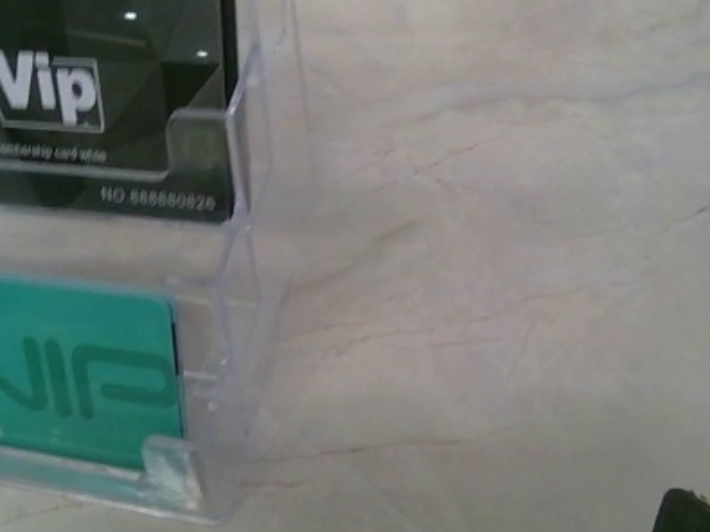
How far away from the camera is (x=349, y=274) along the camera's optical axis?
0.203m

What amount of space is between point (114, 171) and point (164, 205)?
13 millimetres

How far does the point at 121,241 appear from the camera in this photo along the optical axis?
8.21 inches

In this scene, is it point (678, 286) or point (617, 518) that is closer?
point (617, 518)

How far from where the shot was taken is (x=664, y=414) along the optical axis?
172 millimetres

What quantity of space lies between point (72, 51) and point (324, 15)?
16.3cm

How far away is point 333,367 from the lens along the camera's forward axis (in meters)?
0.184

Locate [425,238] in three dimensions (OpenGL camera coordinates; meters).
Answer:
(0.020, 0.008, -0.210)

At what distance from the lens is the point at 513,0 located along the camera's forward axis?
0.936 ft

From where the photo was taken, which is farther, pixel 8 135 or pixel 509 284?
pixel 509 284

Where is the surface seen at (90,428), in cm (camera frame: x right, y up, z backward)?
(-5.8, -3.6, -15.0)

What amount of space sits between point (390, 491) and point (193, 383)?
2.06 inches

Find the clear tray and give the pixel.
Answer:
[256, 200]

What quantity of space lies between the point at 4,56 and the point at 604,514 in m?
0.163

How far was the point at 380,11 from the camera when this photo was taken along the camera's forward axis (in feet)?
0.940

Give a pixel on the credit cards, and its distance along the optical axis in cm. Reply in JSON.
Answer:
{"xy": [31, 74], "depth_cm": 14.5}

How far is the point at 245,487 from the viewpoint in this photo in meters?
0.164

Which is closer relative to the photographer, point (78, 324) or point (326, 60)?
point (78, 324)

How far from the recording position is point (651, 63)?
0.838 feet
